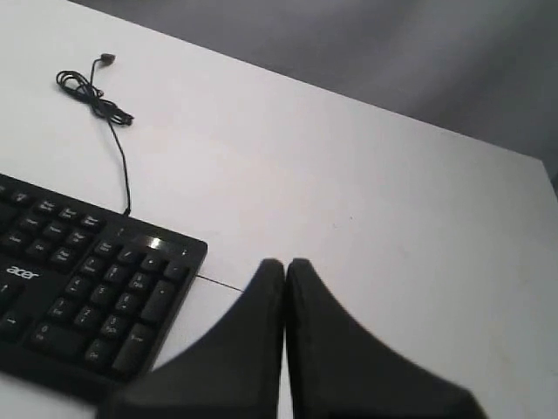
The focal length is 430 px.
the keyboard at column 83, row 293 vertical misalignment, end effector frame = down: 10.3 cm
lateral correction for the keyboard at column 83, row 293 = left
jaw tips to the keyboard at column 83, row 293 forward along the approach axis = 16.6 cm
